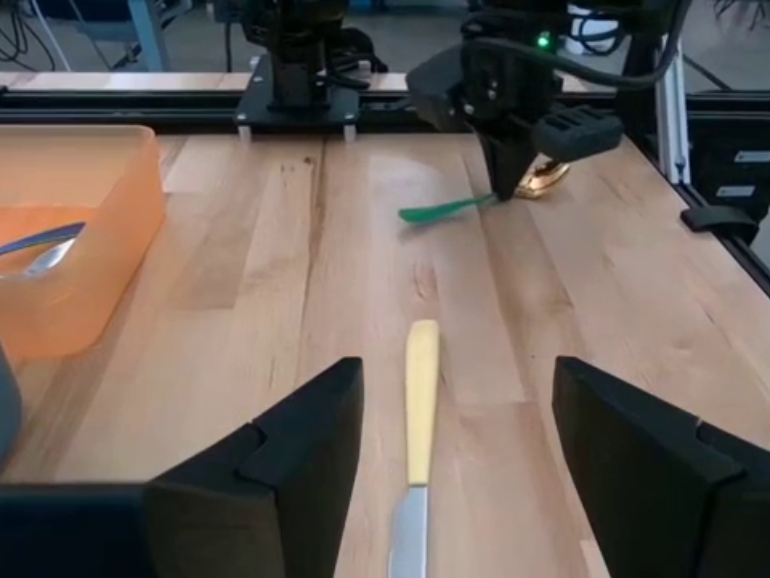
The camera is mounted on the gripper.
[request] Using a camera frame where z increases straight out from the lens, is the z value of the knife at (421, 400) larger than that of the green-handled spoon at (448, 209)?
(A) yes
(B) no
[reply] (B)
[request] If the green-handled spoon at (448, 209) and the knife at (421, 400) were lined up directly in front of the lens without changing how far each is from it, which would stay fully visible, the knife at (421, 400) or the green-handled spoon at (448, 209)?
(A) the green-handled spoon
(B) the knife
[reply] (B)
